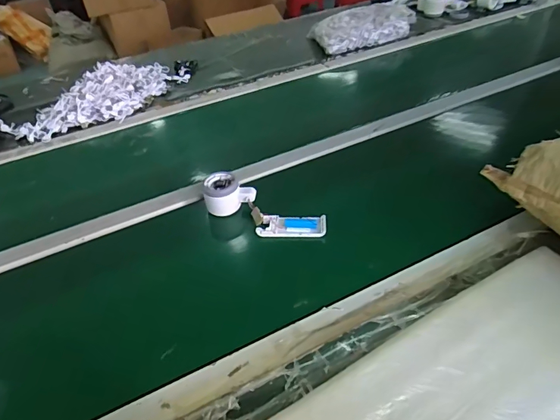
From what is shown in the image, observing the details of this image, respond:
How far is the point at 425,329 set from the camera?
1.610 feet

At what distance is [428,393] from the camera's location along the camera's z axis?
1.430 feet

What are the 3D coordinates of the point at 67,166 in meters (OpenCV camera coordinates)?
(-0.424, -0.087, 0.819)

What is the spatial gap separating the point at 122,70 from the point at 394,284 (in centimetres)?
87.7

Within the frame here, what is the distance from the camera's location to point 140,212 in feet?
2.308

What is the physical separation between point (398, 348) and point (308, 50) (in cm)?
99.4

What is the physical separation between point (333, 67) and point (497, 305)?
2.614 ft

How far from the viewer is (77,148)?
875 millimetres

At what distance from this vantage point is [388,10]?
3.981ft

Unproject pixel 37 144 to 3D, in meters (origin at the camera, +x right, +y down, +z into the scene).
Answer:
(-0.528, -0.143, 0.889)

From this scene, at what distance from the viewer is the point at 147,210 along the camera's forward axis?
2.320 ft

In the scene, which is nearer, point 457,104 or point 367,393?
point 367,393

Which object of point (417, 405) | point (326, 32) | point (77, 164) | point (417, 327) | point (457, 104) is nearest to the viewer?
point (417, 405)

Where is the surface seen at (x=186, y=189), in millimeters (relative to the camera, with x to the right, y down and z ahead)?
(-166, -35, 733)

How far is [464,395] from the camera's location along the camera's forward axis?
435mm

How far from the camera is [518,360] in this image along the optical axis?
45.0 cm

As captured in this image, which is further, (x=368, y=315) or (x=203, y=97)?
(x=203, y=97)

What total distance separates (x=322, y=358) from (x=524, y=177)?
343 mm

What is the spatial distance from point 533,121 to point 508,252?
661 mm

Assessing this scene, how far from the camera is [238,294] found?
0.853 metres

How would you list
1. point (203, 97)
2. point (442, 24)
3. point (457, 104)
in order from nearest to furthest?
point (457, 104)
point (203, 97)
point (442, 24)

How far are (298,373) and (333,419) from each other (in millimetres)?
61

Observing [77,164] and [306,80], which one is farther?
[306,80]
